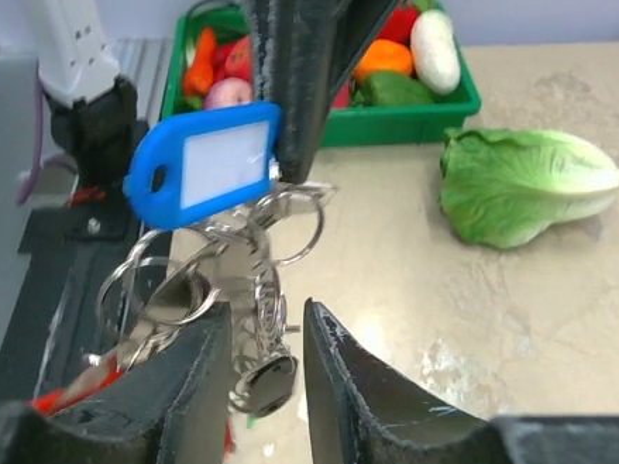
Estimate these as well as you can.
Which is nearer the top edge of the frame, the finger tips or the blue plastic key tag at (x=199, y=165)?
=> The blue plastic key tag at (x=199, y=165)
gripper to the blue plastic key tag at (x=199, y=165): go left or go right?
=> Left!
